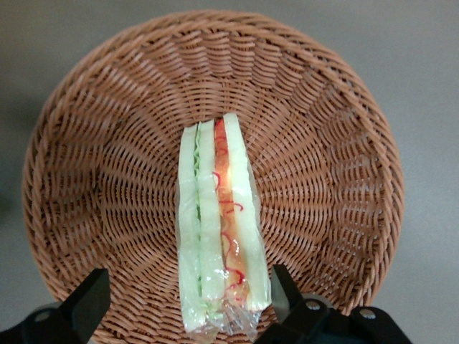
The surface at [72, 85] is 0.056 meters above the table.
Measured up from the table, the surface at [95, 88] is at 0.044 meters.
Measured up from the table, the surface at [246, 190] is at 0.085 meters.
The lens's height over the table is 0.262 meters.
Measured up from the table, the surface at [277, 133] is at 0.016 meters.
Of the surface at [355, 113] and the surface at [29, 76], the surface at [29, 76] is lower.
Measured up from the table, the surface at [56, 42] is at 0.000 meters.
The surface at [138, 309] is 0.023 meters above the table.
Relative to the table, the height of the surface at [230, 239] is 0.106 meters.
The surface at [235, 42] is 0.045 meters above the table.
